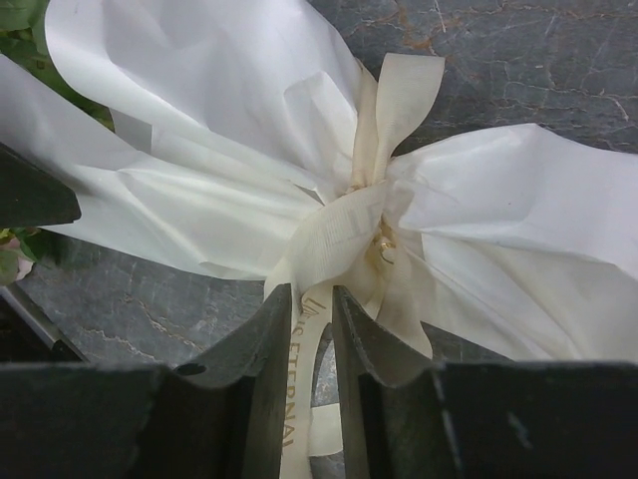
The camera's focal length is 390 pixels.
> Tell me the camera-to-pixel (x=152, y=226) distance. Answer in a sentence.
I'd say 161mm.
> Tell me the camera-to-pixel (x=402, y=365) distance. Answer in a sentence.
I'd say 75mm.
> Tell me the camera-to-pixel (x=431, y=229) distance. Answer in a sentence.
I'd say 137mm.
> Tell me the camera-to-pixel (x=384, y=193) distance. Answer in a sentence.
I'd say 136mm.
